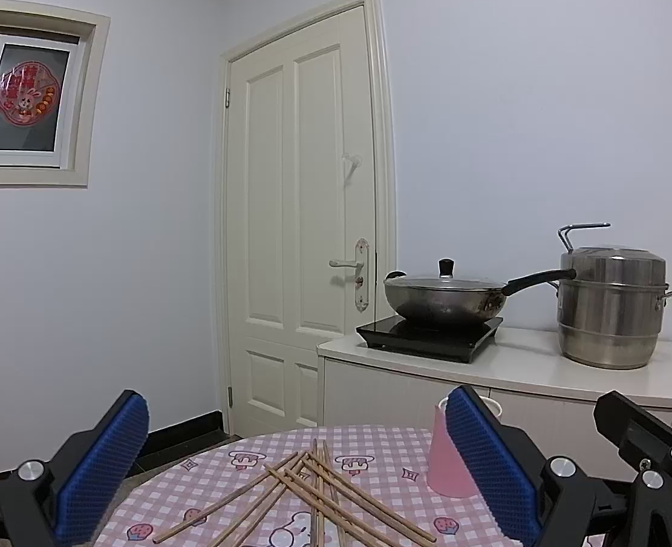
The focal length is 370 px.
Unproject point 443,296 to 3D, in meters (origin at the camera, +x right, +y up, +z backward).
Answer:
(0.229, -0.048, -0.778)

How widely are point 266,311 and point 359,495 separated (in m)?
1.278

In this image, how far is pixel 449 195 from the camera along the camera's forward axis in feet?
3.695

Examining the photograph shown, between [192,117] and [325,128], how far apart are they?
75.9 cm

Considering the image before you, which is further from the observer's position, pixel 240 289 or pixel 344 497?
pixel 240 289

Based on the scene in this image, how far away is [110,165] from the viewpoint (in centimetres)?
135.2

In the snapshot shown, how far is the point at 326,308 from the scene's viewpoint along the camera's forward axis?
143.0cm

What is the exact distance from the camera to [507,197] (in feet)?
3.343

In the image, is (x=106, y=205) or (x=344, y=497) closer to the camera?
(x=344, y=497)

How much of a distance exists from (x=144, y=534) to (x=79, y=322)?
1306mm

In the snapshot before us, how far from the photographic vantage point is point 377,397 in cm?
74.7

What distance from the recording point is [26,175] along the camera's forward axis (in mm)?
1053

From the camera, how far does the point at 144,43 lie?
1401mm

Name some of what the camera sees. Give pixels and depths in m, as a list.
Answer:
- pink holder [446, 464]: 0.379 m
- closed door [308, 226]: 1.457 m

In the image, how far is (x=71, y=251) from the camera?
1.229 metres

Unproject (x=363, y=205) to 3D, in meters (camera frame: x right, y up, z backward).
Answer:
(0.098, 0.241, -1.307)

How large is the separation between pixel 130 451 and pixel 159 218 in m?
1.669
